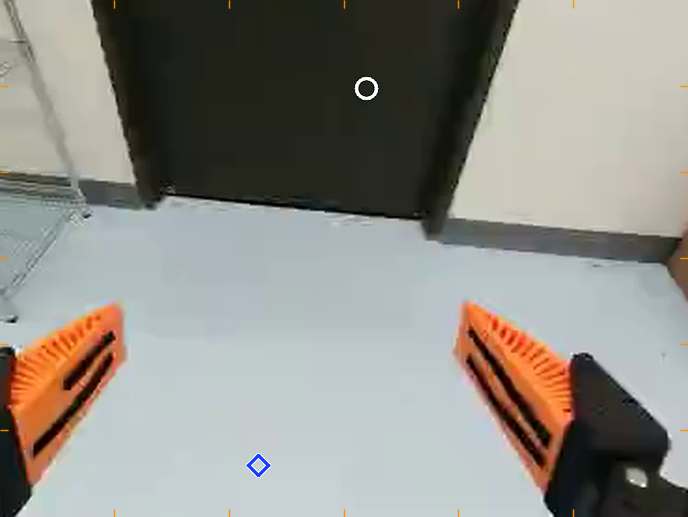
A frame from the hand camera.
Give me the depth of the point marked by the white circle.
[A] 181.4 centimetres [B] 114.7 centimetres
B
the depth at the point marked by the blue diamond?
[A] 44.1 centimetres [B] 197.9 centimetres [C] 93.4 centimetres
C
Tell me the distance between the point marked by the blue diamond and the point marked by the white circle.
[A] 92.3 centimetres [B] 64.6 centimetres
A
